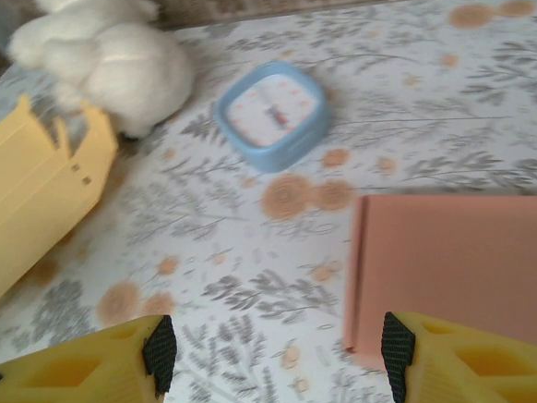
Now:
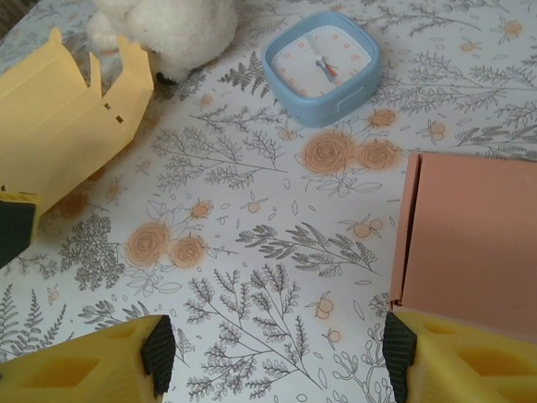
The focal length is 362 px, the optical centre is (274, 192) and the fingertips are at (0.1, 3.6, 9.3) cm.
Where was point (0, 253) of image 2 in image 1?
out of view
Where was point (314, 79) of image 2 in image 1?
[265, 127]
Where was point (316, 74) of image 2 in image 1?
[267, 122]
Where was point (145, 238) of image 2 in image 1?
[115, 299]
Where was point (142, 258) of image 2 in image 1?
[114, 320]
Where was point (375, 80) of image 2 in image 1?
[324, 123]
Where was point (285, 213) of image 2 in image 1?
[248, 262]
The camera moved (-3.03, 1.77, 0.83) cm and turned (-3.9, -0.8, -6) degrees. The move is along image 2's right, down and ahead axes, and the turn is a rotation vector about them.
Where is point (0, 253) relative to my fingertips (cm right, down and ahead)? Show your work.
Match in image 1: out of view, so can't triangulate
Depth by eye ≈ 24.4 cm
Right of the camera ≈ -18.8 cm
Down from the camera ≈ 4.2 cm
From the fingertips = (right, down, depth) - fingertips = (-18.8, 4.2, 24.4) - (0.1, 3.6, 9.3) = (-18.9, 0.6, 15.1) cm
Between the fingers? no
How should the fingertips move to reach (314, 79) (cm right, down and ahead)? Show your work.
Match in image 1: (265, 127)
Lens distortion: small
Without the rotation = (265, 127) rotated by (3.9, 0.8, 6) degrees = (278, 101)
Parallax in x = 278 - 314 = -36 px
Pixels from centre = 278 - 274 = 4 px
Depth = (focal length × move right - pixels from centre × move ahead) / parallax = (362 × (-3.03) - 4 × 0.83) / (-36) = (-1096.86 - 3.32) / (-36) = -1100.18 / (-36) = 30.6 cm
Right of the camera ≈ 3.3 cm
Down from the camera ≈ -9.7 cm
From the fingertips = (right, down, depth) - fingertips = (3.3, -9.7, 30.6) - (0.1, 3.6, 9.3) = (3.2, -13.3, 21.3) cm
Between the fingers? no
